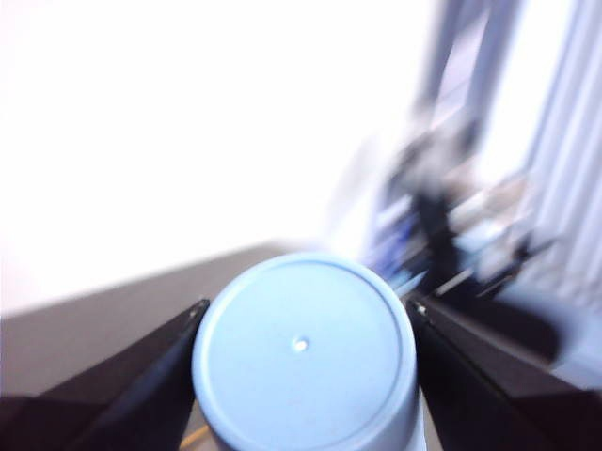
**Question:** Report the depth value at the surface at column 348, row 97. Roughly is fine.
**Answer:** The estimated depth of the surface at column 348, row 97 from the camera is 1204mm.

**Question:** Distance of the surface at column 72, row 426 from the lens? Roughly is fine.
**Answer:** The image puts the surface at column 72, row 426 at a depth of 67mm.

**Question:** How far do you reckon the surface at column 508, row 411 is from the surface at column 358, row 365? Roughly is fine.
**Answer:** Taking depth into account, the surface at column 508, row 411 and the surface at column 358, row 365 are 32mm apart.

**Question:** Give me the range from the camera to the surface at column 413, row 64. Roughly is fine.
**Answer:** The surface at column 413, row 64 appears at a camera distance of 1412mm.

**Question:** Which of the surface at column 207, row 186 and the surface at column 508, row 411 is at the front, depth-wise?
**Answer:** In the comparison between the surface at column 207, row 186 and the surface at column 508, row 411, the closer to the camera is the surface at column 508, row 411.

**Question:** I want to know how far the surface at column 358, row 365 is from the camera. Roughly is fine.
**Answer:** The depth of the surface at column 358, row 365 is 97mm.

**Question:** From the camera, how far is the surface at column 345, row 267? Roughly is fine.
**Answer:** The scene depth at the surface at column 345, row 267 is 113mm.

